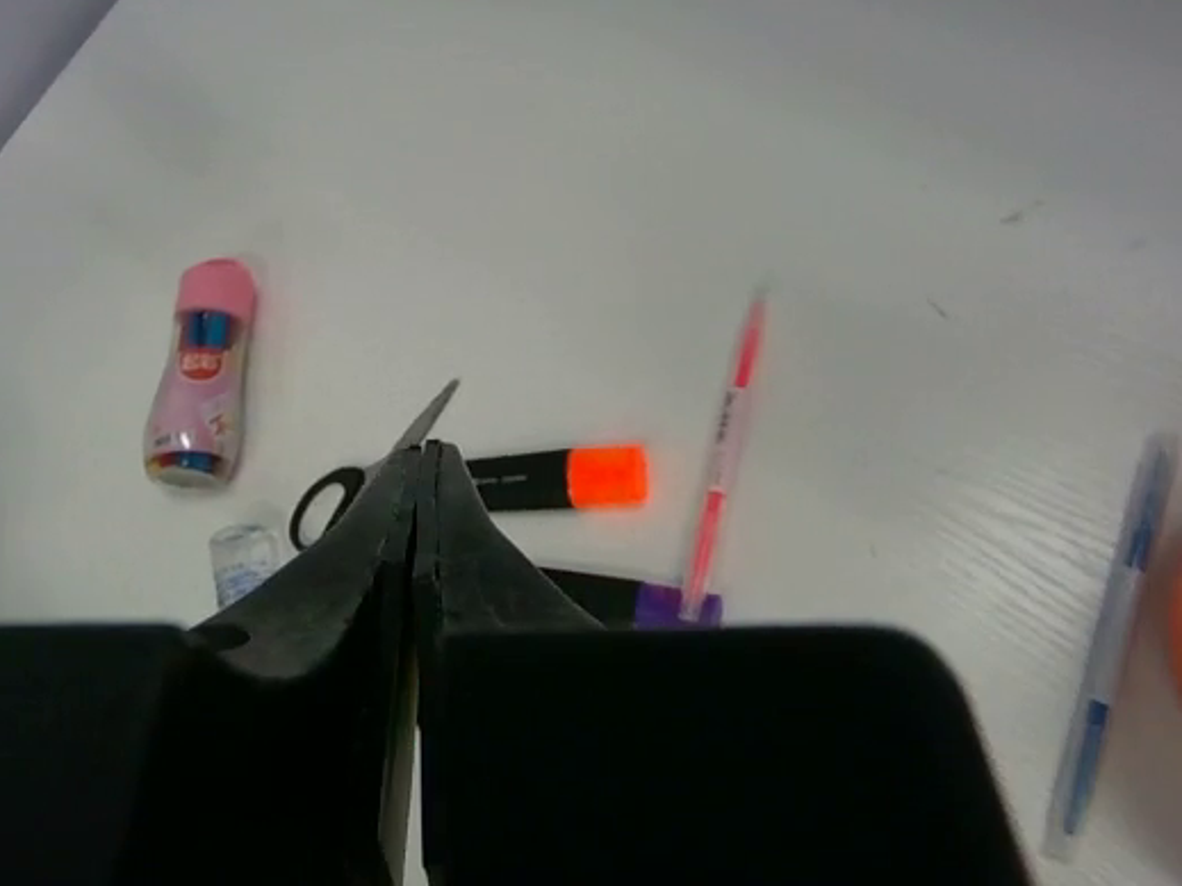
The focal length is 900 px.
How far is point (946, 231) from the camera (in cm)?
38.8
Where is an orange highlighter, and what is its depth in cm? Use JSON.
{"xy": [581, 477], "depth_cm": 39.7}
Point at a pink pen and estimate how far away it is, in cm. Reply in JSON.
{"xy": [698, 606], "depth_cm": 36.1}
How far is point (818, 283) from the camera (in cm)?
40.2
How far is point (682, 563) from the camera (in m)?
0.382
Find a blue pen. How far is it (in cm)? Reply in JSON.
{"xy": [1073, 789], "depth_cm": 30.3}
